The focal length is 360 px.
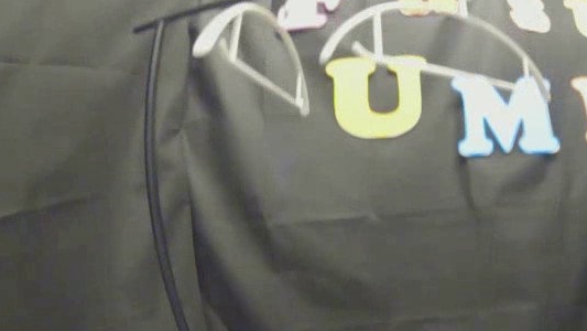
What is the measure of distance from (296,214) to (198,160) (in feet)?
1.296

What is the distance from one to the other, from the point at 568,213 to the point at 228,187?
3.520ft

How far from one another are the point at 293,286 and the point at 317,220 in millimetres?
236

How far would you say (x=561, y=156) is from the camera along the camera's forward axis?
2.760 ft

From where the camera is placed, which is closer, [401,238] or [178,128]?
[401,238]

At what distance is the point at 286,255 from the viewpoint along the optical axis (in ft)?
3.312

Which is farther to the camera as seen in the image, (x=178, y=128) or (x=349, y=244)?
(x=178, y=128)

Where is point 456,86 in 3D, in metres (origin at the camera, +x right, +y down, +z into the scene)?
(0.488, -0.299, 1.000)

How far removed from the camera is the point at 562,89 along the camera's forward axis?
85.7 cm

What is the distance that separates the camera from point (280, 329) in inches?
38.86

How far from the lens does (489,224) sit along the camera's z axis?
884 mm

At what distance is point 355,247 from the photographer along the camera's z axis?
96.3 centimetres

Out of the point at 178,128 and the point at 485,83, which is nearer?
the point at 485,83

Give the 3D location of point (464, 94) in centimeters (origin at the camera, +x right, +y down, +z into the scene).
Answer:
(51.6, -27.3, 100.0)

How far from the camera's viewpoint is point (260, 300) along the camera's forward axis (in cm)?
100.8

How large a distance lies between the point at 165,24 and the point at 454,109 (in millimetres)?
837

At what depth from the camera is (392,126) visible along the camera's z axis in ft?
3.391

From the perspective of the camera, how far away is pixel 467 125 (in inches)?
37.65

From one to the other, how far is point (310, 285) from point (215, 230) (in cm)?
34.8

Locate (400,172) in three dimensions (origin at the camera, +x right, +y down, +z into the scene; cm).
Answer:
(30.3, 2.0, 97.4)

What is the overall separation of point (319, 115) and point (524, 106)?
0.645 metres
